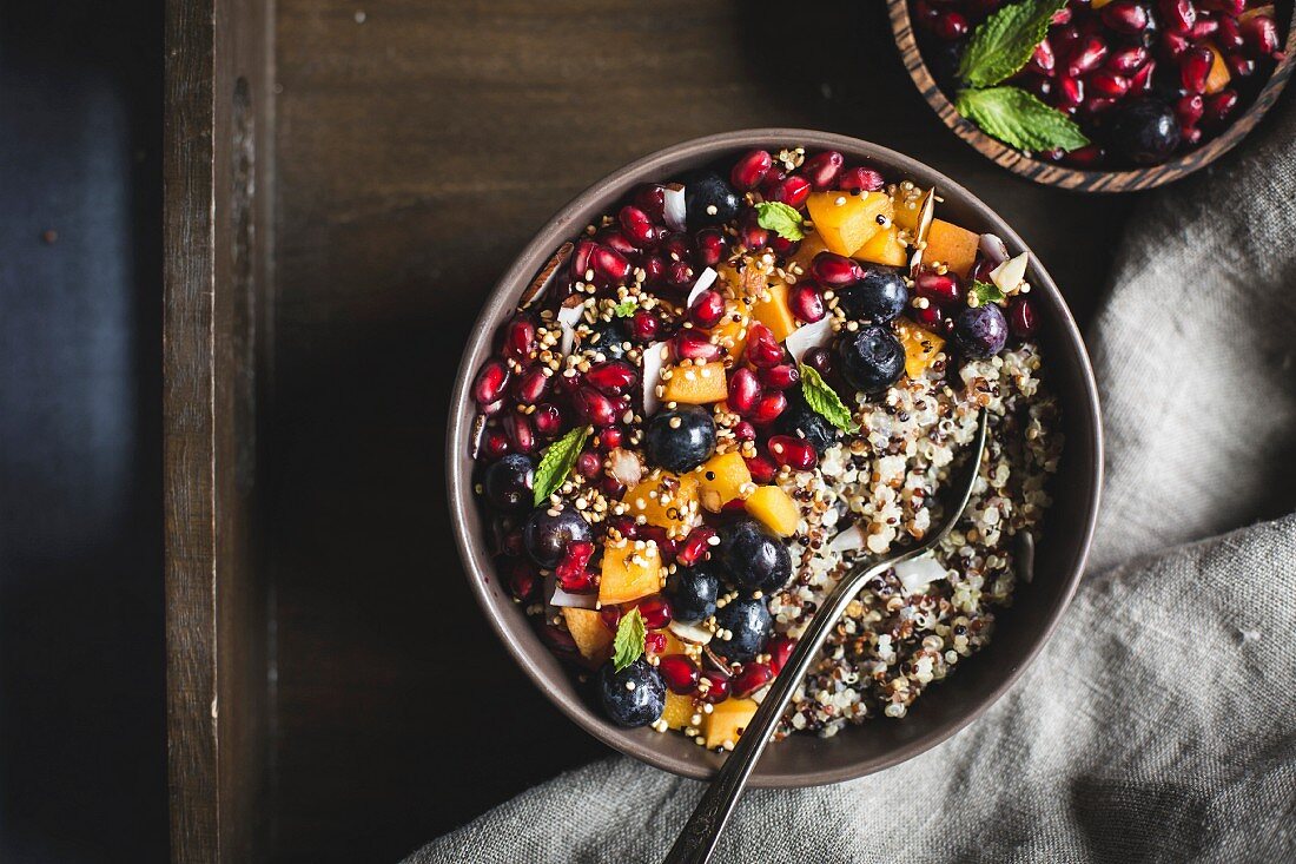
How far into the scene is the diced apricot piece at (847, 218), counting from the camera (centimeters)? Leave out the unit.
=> 33.8
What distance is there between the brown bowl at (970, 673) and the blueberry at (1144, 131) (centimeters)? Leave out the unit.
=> 14.2
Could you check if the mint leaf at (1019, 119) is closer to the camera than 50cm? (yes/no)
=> yes
